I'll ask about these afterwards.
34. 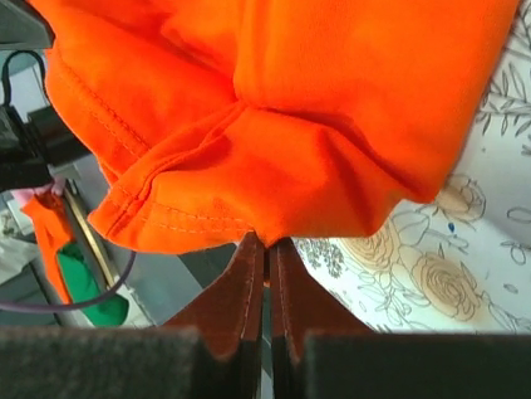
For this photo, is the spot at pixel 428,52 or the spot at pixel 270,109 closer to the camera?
spot at pixel 428,52

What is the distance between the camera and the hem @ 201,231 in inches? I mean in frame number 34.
6.1

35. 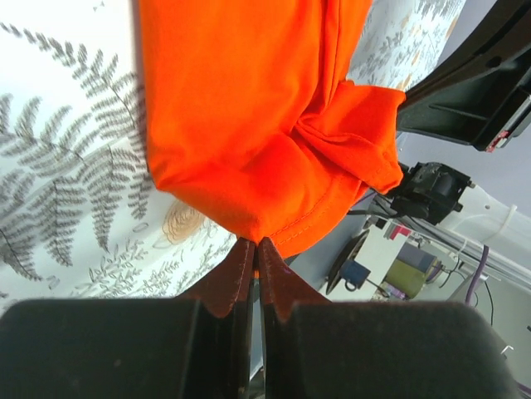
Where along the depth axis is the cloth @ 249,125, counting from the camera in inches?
7.4

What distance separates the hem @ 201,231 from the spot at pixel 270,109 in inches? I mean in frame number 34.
2.1

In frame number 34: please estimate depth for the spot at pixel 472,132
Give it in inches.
5.3

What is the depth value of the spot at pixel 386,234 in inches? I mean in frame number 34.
7.5

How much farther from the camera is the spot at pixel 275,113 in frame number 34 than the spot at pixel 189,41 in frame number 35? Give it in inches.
1.7

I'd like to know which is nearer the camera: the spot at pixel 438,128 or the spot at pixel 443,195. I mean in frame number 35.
spot at pixel 438,128

